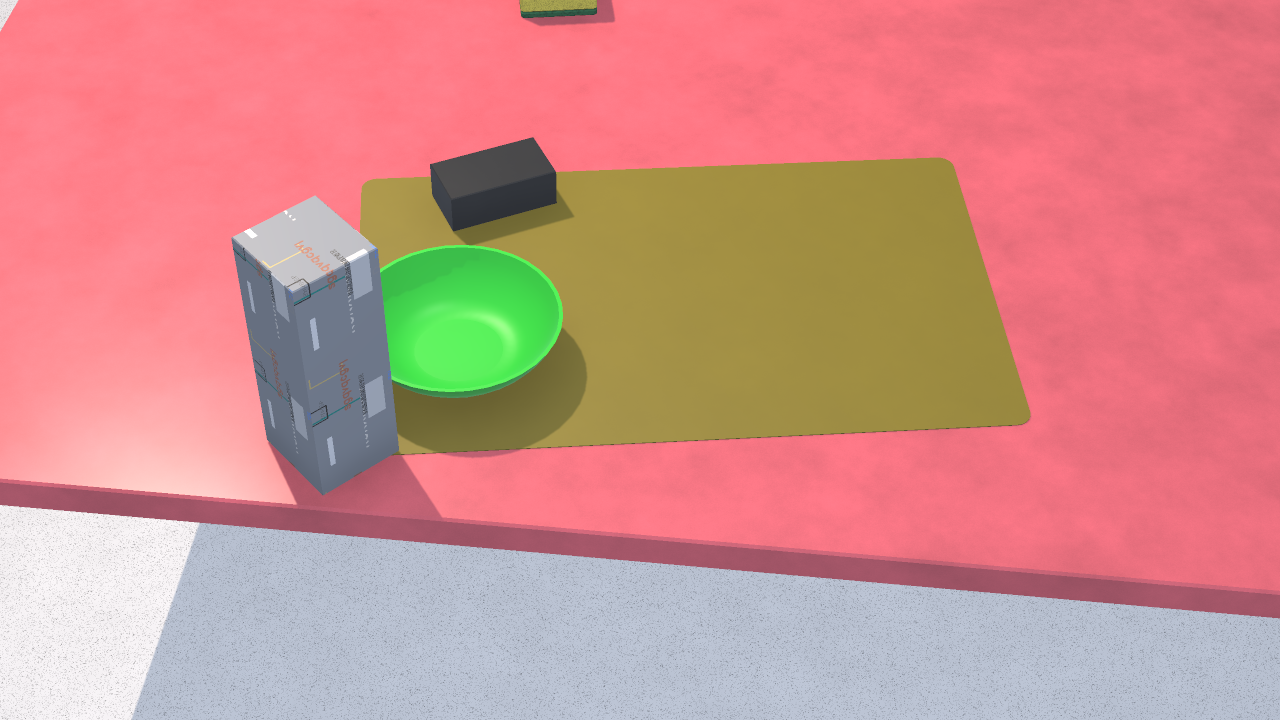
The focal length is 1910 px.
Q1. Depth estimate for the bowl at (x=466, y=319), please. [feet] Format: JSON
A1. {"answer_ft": 5}

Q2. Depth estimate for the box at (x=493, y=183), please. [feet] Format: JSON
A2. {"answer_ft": 5}

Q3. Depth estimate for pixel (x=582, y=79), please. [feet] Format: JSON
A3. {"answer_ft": 6}

